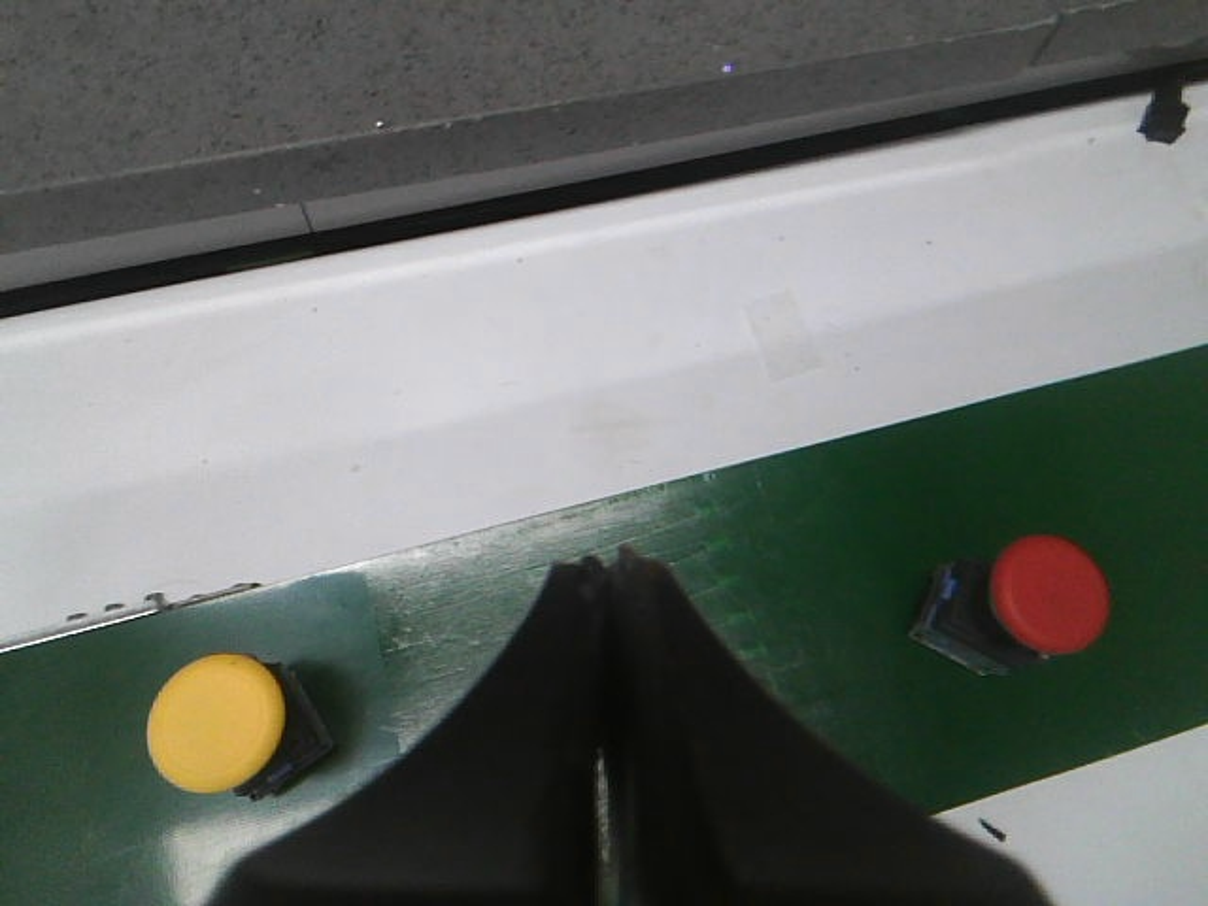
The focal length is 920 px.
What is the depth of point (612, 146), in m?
0.441
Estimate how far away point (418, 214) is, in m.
0.485
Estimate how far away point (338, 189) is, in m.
0.419
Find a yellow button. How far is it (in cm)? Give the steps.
Pixel: (216, 721)
Opposite edges: (216, 654), (216, 791)
Apparent span = 791 - 654 = 137 px
Actual span ≈ 3.8 cm
Depth = focal length * actual span / apparent span = 920 * 3.8 / 137 = 25.5 cm
